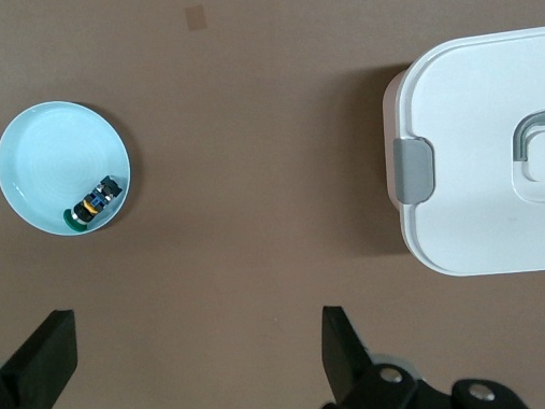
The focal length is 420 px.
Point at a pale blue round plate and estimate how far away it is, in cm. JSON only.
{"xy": [58, 147], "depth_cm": 57.4}
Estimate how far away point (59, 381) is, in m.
0.14
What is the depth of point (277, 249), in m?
0.58
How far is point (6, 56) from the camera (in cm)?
55.6
